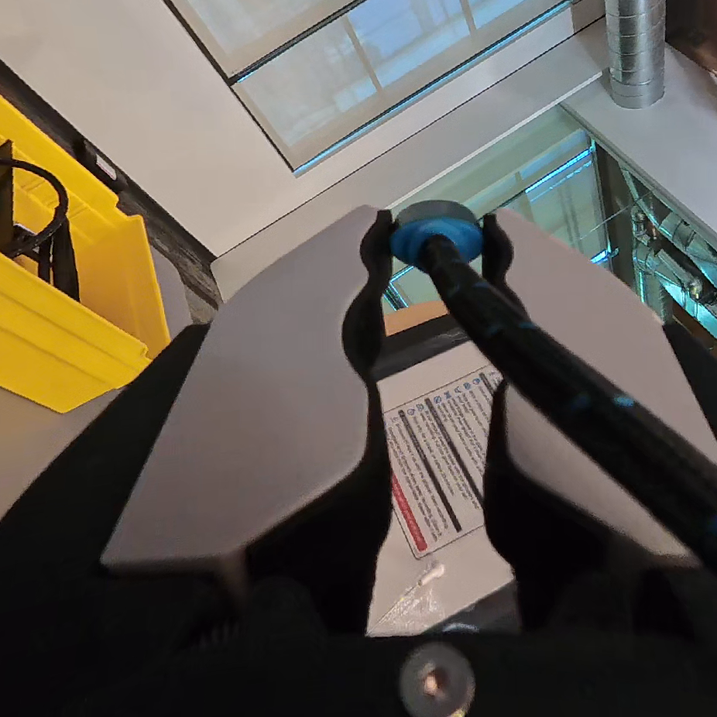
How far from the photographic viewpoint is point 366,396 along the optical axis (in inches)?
3.36

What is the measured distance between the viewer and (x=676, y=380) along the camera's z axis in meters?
0.081

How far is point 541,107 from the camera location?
3.455m

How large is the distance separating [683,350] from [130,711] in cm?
7.5

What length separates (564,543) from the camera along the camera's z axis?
0.230 ft

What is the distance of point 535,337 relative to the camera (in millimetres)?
78

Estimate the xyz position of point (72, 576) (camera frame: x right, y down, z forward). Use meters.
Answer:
(-0.027, 0.020, 0.072)

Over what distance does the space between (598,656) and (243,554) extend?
0.036 meters

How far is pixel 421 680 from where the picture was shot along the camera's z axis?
2.24 inches

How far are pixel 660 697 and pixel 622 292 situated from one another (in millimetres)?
61

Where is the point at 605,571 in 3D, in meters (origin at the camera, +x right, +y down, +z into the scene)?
(0.026, 0.021, 0.066)

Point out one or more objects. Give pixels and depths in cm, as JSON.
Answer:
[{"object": "yellow bin", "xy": [8, 279], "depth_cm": 45.1}]

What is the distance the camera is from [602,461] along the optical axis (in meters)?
0.070

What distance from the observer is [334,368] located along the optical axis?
0.090m
